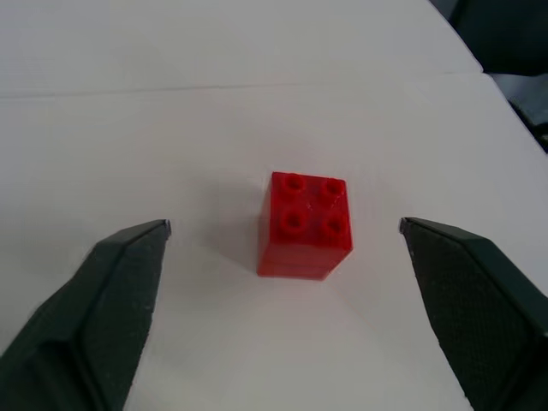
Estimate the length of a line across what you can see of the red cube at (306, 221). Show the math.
True size ≈ 4.5 cm
Opposite edges: (303, 277), (309, 176)
Size in pixels = √((309 − 303)² + (277 − 176)²) = 101 px
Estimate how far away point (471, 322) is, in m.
0.07
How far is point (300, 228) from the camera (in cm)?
12.6
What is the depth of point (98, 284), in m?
0.06
